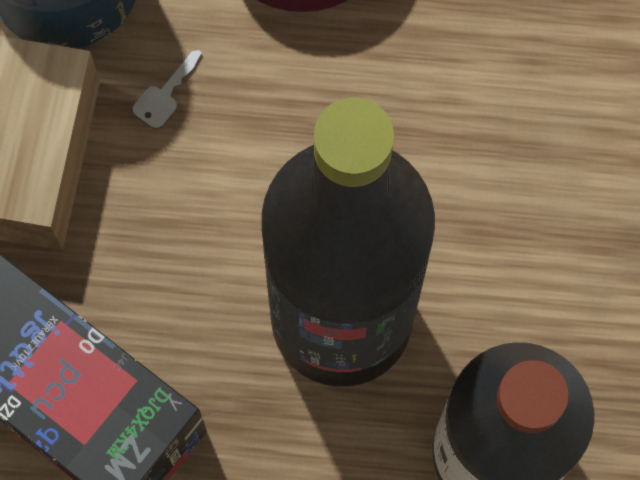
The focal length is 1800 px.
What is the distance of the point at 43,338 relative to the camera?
0.891 metres

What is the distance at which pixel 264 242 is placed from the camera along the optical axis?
78.2cm

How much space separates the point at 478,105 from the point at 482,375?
0.220 m

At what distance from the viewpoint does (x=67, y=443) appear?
0.877 metres

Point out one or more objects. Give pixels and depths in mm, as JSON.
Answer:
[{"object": "bottle", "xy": [514, 417], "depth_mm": 784}]

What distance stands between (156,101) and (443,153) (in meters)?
0.161

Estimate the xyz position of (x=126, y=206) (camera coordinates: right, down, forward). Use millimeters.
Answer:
(-105, -18, 981)

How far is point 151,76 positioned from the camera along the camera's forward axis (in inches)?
39.41

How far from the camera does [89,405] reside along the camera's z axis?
882 mm

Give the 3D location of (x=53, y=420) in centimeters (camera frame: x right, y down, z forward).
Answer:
(-13.0, 8.8, 88.0)

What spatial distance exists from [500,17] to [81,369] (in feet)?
1.031

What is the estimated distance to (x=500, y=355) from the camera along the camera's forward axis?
0.832 m

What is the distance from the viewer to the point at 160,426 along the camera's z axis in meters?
0.879

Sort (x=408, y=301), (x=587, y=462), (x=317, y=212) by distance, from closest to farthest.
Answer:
1. (x=317, y=212)
2. (x=408, y=301)
3. (x=587, y=462)

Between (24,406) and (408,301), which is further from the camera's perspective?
(24,406)

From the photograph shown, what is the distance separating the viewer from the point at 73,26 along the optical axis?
96.9cm

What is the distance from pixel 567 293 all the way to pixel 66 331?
270mm

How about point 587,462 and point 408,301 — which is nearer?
point 408,301
